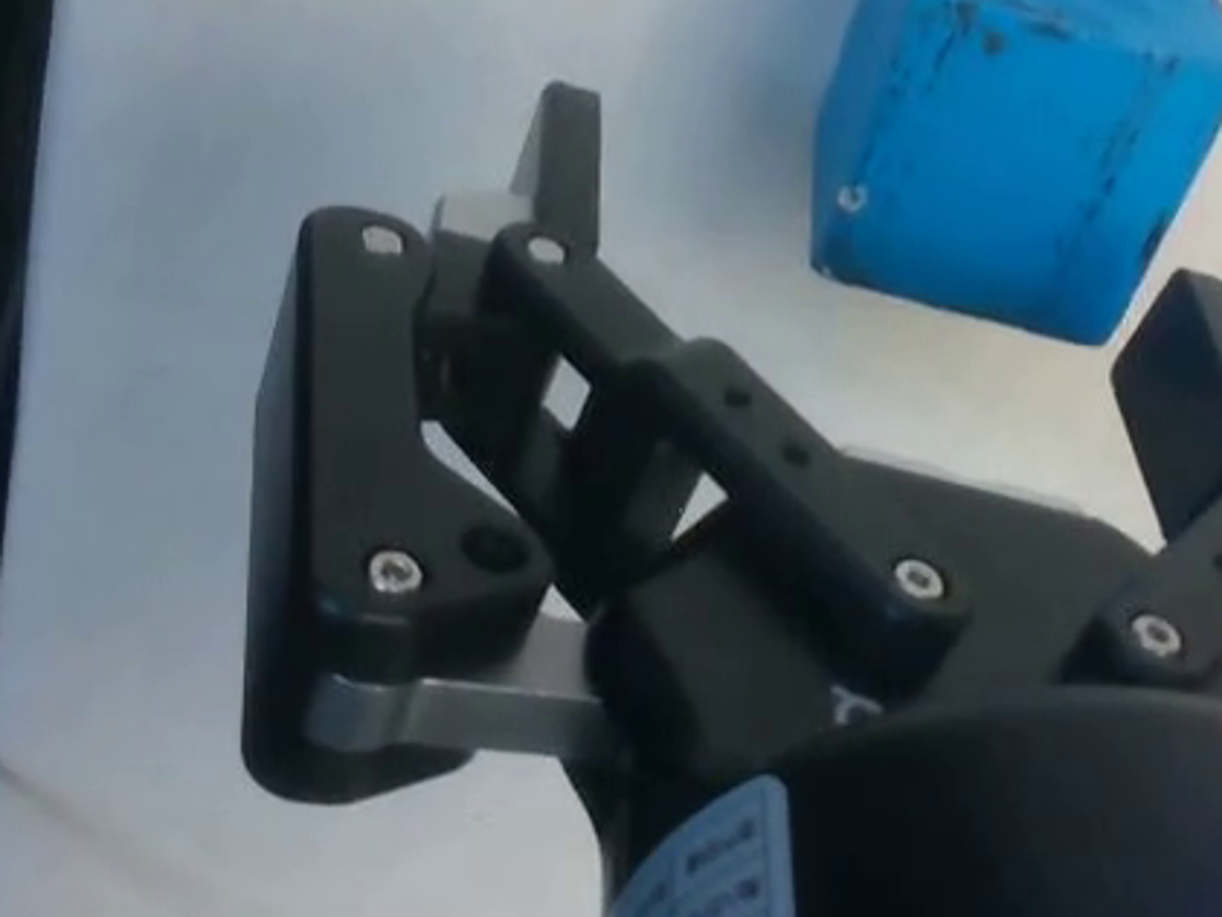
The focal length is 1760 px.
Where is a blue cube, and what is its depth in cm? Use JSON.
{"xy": [1040, 73], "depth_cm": 25.3}
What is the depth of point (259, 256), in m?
0.340
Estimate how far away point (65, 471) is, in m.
0.377
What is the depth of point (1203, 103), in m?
0.254
